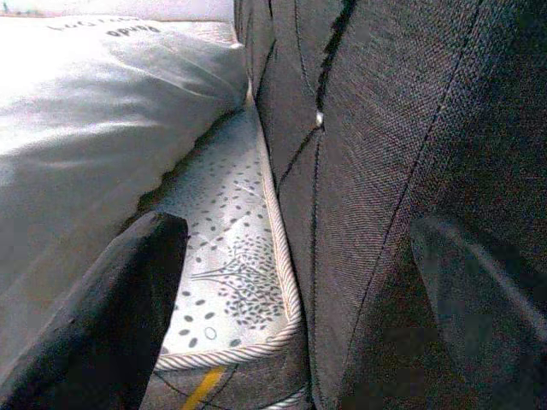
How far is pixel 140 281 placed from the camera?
69 millimetres

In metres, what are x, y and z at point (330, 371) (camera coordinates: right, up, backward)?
(0.037, -0.112, -0.230)

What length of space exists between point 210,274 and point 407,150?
0.239 meters

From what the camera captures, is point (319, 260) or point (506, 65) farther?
point (319, 260)

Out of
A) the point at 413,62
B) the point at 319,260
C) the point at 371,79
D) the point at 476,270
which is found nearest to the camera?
the point at 476,270

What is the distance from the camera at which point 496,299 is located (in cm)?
6.8

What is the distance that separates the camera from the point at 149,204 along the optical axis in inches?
15.08

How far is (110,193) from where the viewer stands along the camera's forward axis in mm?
300

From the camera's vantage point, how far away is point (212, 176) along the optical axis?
0.444m

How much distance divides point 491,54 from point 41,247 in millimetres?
275

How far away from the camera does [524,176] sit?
4.21 inches

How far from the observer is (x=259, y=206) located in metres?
0.397

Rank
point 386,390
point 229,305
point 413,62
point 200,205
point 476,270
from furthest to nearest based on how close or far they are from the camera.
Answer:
1. point 200,205
2. point 229,305
3. point 386,390
4. point 413,62
5. point 476,270

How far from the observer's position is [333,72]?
195 mm

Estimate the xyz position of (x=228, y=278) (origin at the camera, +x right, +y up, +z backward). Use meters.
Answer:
(-0.041, -0.069, -0.312)

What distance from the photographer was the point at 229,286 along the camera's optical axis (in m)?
0.306

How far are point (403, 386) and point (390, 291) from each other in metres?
0.089

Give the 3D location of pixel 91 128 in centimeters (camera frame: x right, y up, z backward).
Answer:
(-15.6, 6.3, -29.5)

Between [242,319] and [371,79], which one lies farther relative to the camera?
[242,319]

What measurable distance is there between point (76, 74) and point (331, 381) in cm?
33.5

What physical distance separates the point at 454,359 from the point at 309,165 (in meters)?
0.193

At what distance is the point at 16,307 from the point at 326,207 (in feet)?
0.696
